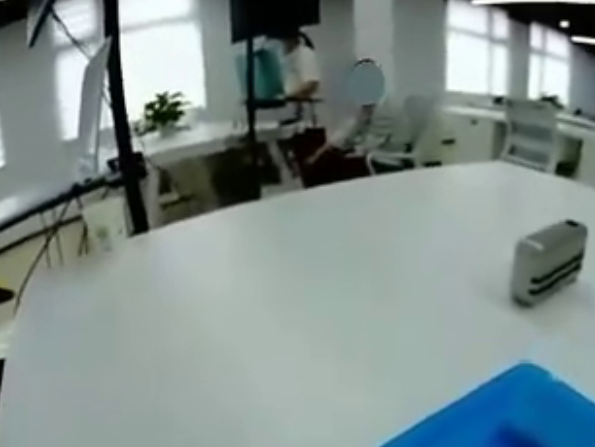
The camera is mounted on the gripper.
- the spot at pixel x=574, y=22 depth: 4.7 m
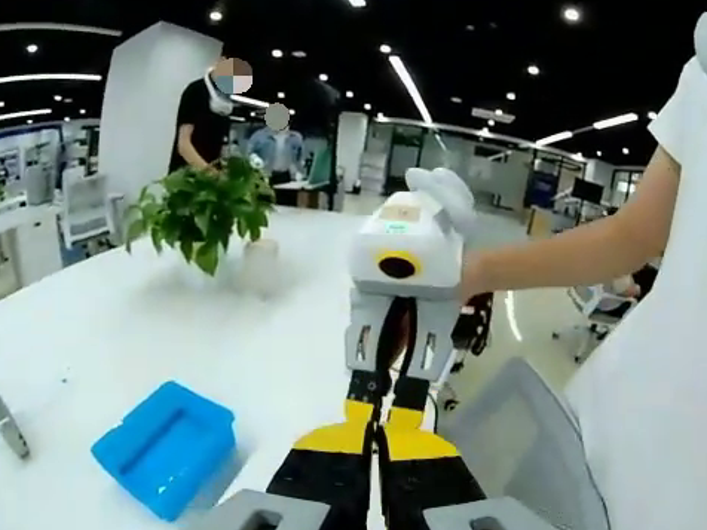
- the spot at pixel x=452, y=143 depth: 4.8 m
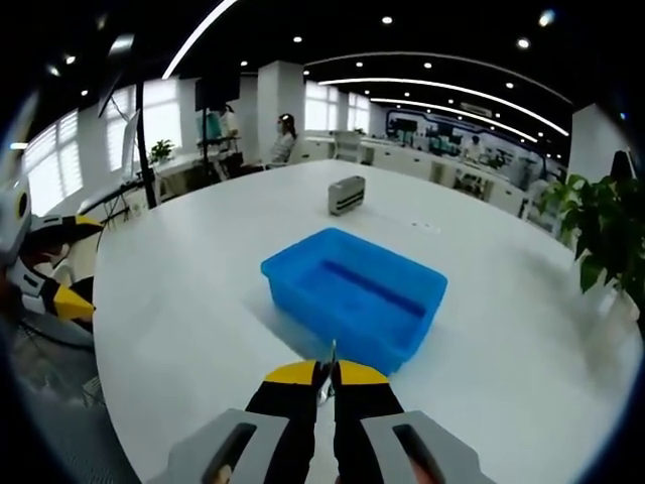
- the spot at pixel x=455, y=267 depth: 0.3 m
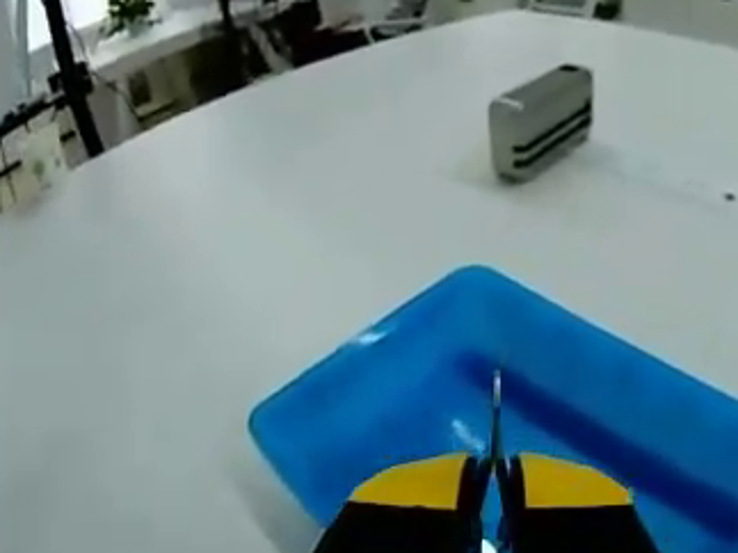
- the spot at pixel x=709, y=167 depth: 0.3 m
